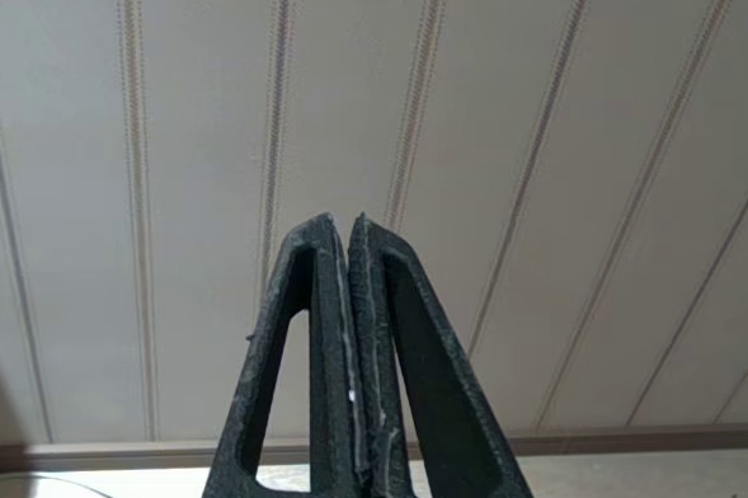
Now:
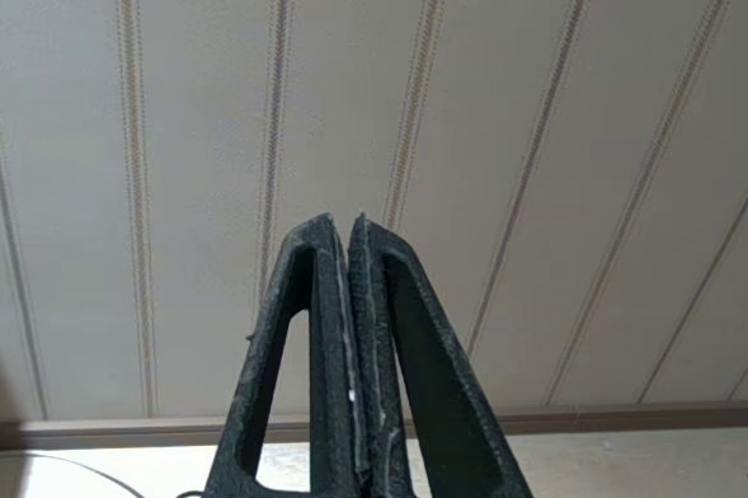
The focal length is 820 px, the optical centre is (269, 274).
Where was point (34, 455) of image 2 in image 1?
[40, 477]
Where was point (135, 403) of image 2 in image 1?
[137, 426]
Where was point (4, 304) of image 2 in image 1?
[11, 332]
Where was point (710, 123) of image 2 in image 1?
[692, 164]
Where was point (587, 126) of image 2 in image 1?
[574, 166]
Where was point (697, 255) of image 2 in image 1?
[682, 287]
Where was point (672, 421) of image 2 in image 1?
[659, 443]
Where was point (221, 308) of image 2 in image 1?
[221, 336]
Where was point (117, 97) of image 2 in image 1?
[121, 139]
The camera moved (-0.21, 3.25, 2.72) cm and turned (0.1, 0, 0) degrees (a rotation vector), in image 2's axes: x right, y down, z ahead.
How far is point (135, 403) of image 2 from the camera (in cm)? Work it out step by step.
Same point in image 1: (137, 426)
Lens distortion: small
Without the rotation = (137, 426) rotated by (-0.1, 0, 0) degrees = (137, 427)
Shift in y = 427 - 403 = 24 px
Pixels from centre = 427 - 274 = 153 px
Depth = (focal length * move down - pixels from centre * move ahead) / shift = (820 * 3.25 - 153 * 2.72) / 24 = (2665 - 416.16) / 24 = 2248.84 / 24 = 93.7 cm
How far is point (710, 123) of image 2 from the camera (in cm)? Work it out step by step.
Same point in image 1: (692, 164)
Lens distortion: small
Without the rotation = (692, 164) rotated by (-0.1, 0, 0) degrees = (692, 165)
Shift in y = 165 - 123 = 42 px
Pixels from centre = 165 - 274 = -109 px
Depth = (focal length * move down - pixels from centre * move ahead) / shift = (820 * 3.25 - (-109) * 2.72) / 42 = (2665 - (-296.48)) / 42 = 2961.48 / 42 = 70.5 cm
